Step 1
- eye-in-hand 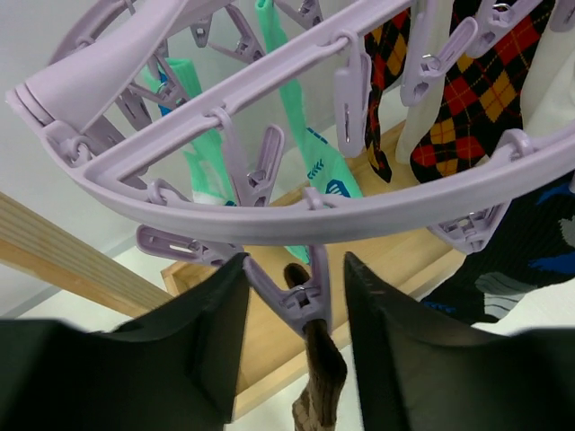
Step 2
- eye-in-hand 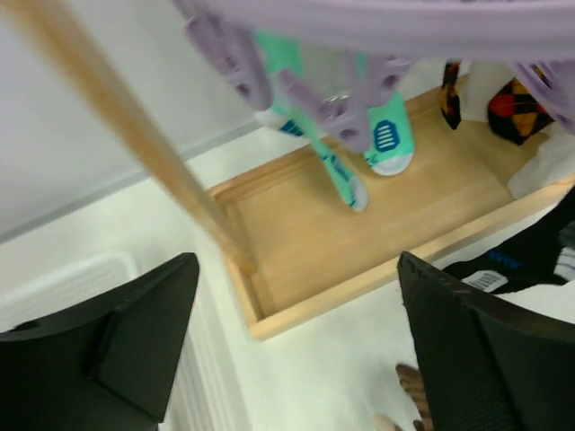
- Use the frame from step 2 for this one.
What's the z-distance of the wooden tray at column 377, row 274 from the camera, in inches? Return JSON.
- {"result_in": 17.6}
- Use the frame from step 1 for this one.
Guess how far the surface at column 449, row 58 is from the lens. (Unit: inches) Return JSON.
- {"result_in": 8.0}
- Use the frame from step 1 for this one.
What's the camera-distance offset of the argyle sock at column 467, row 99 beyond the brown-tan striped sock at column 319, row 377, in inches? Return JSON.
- {"result_in": 10.0}
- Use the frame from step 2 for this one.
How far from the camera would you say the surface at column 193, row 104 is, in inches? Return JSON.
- {"result_in": 23.0}
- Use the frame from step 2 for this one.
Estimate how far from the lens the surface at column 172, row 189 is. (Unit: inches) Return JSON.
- {"result_in": 11.6}
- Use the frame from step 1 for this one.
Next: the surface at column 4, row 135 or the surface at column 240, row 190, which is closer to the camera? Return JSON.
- {"result": "surface at column 240, row 190"}
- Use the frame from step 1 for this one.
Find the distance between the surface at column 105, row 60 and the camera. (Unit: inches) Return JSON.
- {"result_in": 6.7}
